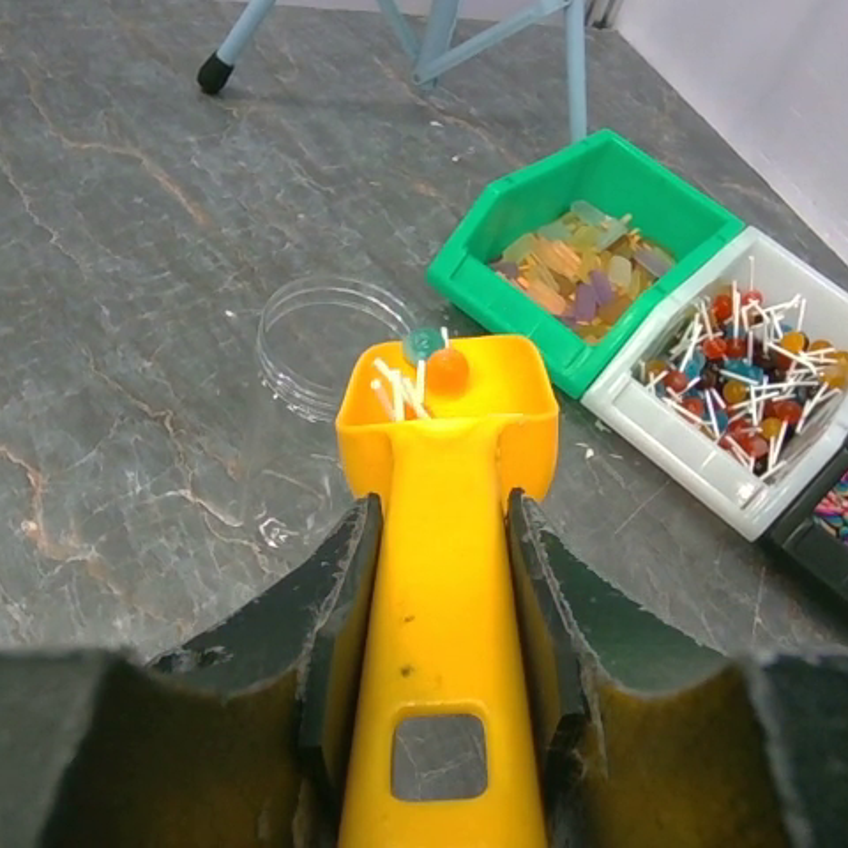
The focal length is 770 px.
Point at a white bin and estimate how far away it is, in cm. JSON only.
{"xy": [748, 502], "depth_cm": 40.4}
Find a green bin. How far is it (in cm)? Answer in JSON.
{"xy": [601, 172], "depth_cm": 53.5}
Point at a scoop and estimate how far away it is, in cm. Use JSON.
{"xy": [440, 463], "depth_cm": 15.3}
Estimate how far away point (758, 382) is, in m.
0.479
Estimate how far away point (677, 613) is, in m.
0.394
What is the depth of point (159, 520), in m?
0.346
